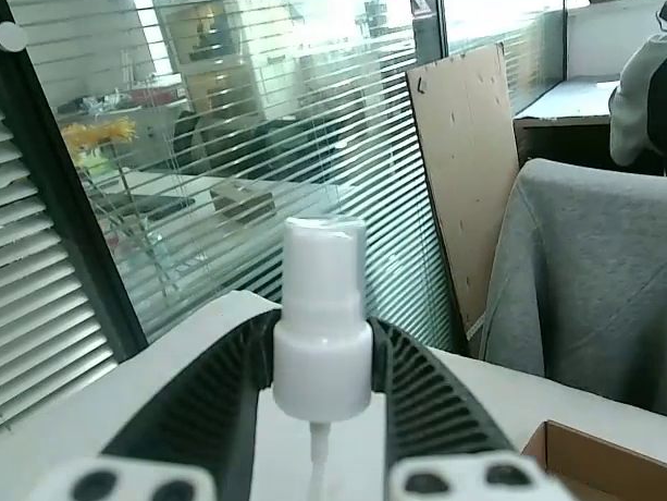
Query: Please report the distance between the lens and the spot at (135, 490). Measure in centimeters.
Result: 6.9 cm
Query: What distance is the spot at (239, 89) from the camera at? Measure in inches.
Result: 33.8 in
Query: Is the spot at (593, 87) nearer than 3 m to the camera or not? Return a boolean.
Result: true
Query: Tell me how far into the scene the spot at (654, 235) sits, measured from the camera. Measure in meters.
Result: 0.451 m
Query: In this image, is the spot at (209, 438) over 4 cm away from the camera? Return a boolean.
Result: true
